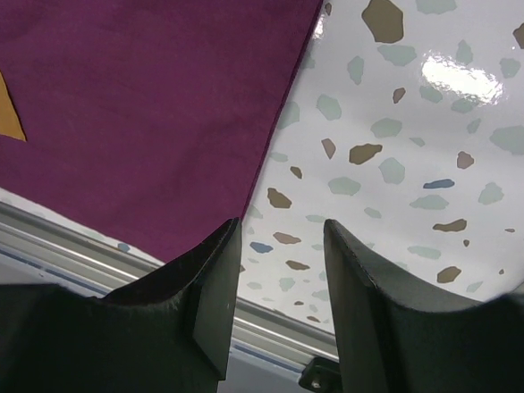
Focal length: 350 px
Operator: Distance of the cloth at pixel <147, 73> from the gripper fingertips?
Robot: 12.0 centimetres, roughly.
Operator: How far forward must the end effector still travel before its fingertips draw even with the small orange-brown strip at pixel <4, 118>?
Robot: Something like 11.7 centimetres.
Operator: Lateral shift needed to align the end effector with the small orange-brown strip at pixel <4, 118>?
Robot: I'd say 20.4 centimetres to the left.
